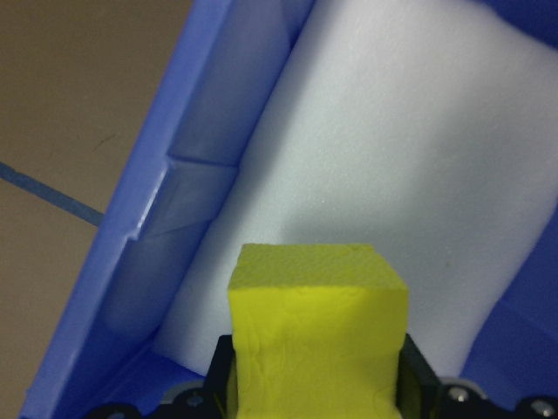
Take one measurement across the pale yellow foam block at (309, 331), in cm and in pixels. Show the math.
True size ≈ 5.5 cm
Edge pixels: (233, 331), (404, 331)
Size in pixels = 404 − 233 = 171 px
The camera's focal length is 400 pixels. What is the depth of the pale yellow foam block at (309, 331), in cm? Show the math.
Distance from the camera = focal length × true size / size in pixels = 400 × 5.5 / 171 = 12.9 cm
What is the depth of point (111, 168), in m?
0.268
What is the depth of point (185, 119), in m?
0.130
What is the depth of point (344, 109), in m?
0.227
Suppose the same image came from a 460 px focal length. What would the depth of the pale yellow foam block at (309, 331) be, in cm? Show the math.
Distance from the camera = focal length × true size / size in pixels = 460 × 5.5 / 171 = 14.8 cm
